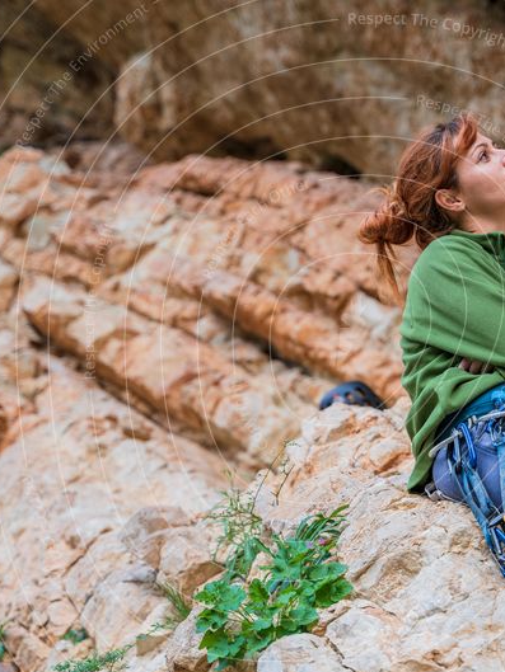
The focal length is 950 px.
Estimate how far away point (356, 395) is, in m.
5.660
